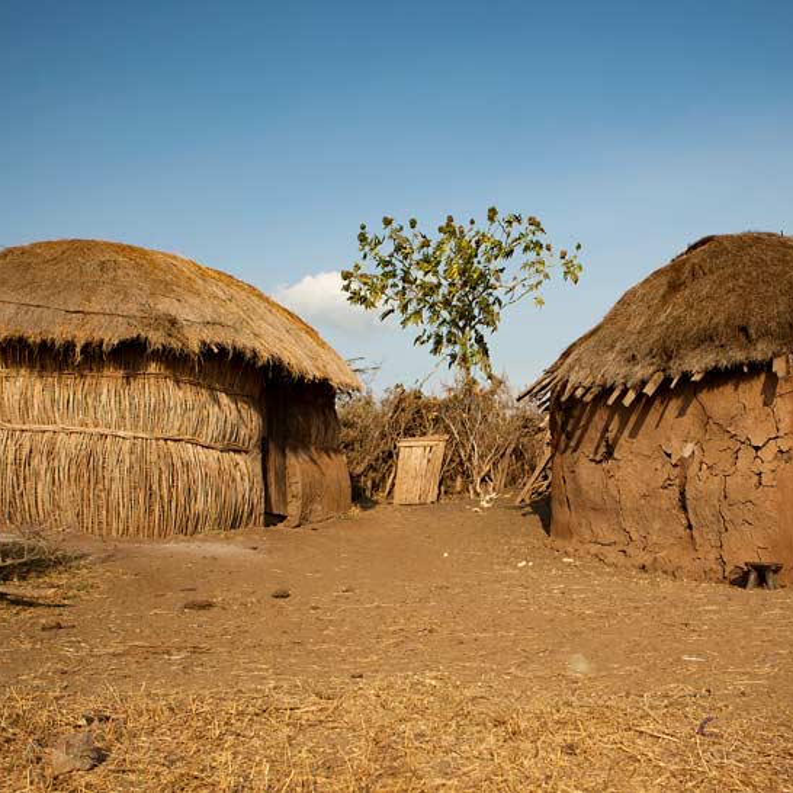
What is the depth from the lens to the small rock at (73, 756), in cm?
348.8
